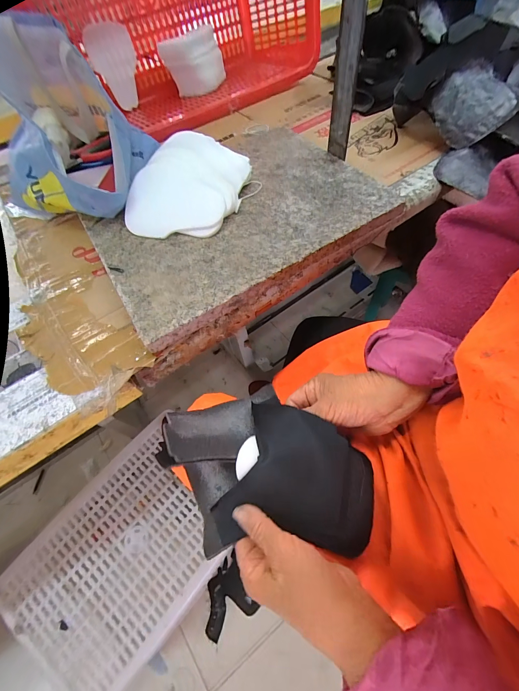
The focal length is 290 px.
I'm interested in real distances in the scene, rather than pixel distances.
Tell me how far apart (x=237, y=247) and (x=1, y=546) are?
44.98 inches

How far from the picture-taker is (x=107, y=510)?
64.6 centimetres

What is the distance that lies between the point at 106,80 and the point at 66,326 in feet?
2.343

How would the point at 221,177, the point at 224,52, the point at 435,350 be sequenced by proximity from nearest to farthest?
the point at 435,350 → the point at 221,177 → the point at 224,52

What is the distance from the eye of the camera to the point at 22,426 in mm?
298

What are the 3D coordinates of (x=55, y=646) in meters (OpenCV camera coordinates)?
(-0.386, 0.570, 0.542)

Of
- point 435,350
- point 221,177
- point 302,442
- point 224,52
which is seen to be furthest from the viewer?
point 224,52

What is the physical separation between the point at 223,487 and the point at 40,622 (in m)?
0.625

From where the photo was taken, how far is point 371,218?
1.260ft

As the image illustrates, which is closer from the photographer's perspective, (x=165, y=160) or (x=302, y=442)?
(x=302, y=442)

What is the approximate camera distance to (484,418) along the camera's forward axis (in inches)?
6.58

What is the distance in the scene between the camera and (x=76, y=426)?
0.317 meters

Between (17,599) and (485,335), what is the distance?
89.4cm

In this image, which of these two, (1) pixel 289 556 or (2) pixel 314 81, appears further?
(2) pixel 314 81

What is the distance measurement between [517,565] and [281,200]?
0.429 meters

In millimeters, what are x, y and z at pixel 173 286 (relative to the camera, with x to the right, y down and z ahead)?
(-105, -72, 349)

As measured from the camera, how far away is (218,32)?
0.755 metres

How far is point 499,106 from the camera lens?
441mm

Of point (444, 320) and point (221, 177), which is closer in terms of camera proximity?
point (444, 320)

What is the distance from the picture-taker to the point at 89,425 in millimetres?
325

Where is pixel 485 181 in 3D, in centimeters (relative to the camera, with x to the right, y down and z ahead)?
(35.2, -25.6, 44.7)

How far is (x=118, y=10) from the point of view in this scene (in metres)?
1.367

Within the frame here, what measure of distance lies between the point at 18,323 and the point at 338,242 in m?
0.428
